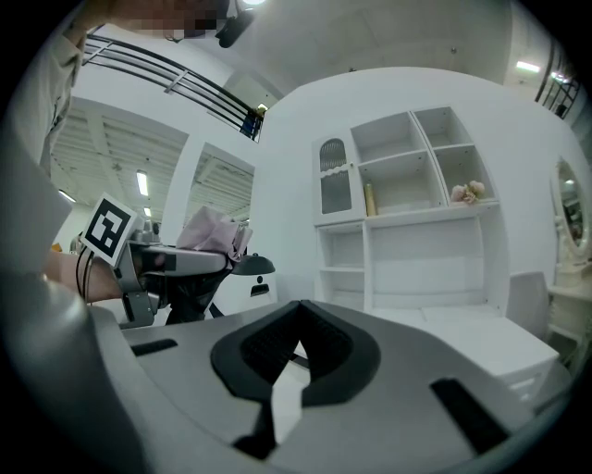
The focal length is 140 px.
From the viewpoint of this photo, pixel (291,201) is one thousand three hundred twenty millimetres away.
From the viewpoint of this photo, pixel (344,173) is seven hundred thirty-seven millimetres away.
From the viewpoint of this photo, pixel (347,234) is nine hundred twenty-nine millimetres away.
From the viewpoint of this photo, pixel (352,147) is seven hundred nineteen millimetres away.
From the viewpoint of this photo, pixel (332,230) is eight hundred thirty-two millimetres away.
